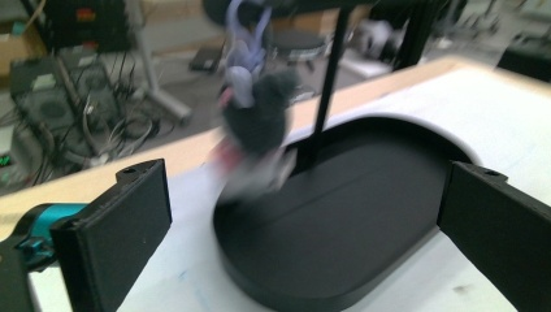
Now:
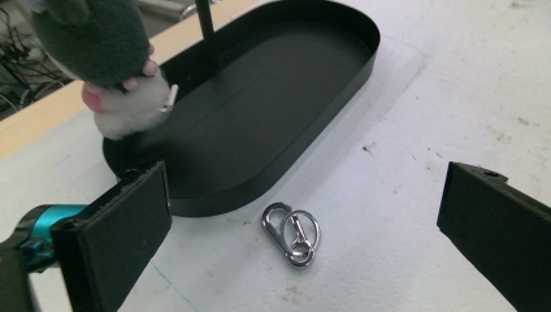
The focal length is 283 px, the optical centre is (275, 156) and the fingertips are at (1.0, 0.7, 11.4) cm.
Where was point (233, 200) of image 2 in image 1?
[319, 308]
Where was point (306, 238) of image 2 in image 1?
out of view
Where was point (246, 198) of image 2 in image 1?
[330, 308]
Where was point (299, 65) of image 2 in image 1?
[392, 178]
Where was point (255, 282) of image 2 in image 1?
out of view
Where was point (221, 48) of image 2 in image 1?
[323, 144]
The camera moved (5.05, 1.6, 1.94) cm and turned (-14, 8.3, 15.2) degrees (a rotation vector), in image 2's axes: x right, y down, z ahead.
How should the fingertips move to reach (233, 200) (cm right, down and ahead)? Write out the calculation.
Match in image 1: (319, 308)
Lens distortion: small
Corrected for the turn = (319, 308) rotated by (14, -8.3, -15.2) degrees = (302, 217)
Disparity in x = 302 - 233 = 69 px
Pixels from centre = 302 - 275 = 27 px
Depth = (focal length * move right - pixels from centre * move ahead) / disparity = (283 * 5.05 - 27 * 1.94) / 69 = (1429.15 - 52.38) / 69 = 1376.77 / 69 = 20.0 cm
Right of the camera = (x - centre x) * depth / focal length = (233 - 275) * 20.0 / 283 = -3.0 cm
Down from the camera = (y - centre y) * depth / focal length = (200 - 156) * 20.0 / 283 = 3.1 cm
Offset = (right, down, depth) - fingertips = (-3.0, 3.1, 20.0) - (1.0, 0.7, 11.4) = (-4.0, 2.4, 8.6) cm
Between the fingers? no
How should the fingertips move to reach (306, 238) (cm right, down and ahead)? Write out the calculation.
Match in image 1: out of view, so can't triangulate
Depth by eye ~ 18.9 cm
Right of the camera = (x - centre x) * depth / focal length = (306 - 275) * 18.9 / 283 = 2.1 cm
Down from the camera = (y - centre y) * depth / focal length = (238 - 156) * 18.9 / 283 = 5.5 cm
Offset = (right, down, depth) - fingertips = (2.1, 5.5, 18.9) - (1.0, 0.7, 11.4) = (1.1, 4.8, 7.5) cm
Between the fingers? no
